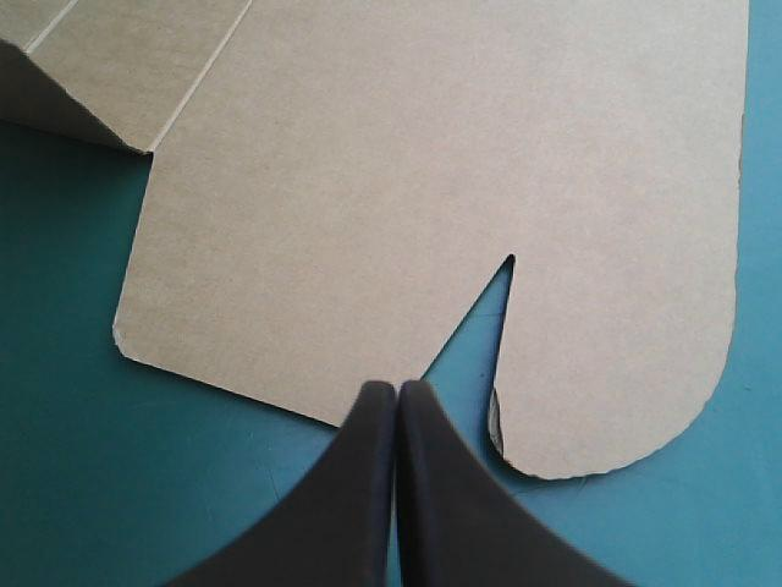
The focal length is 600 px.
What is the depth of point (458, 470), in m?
0.086
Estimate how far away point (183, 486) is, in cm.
22.5
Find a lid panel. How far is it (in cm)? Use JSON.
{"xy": [428, 160], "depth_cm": 30.0}
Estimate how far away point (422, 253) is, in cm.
27.5
